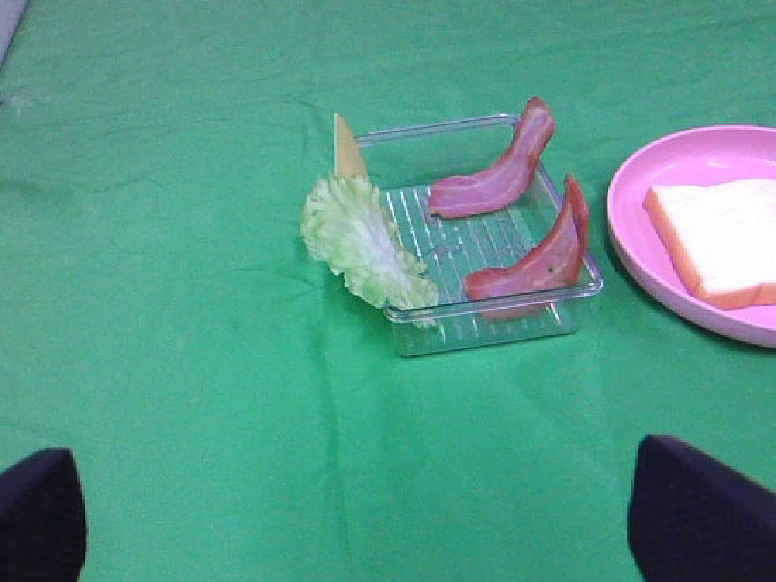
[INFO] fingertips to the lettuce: 33 centimetres
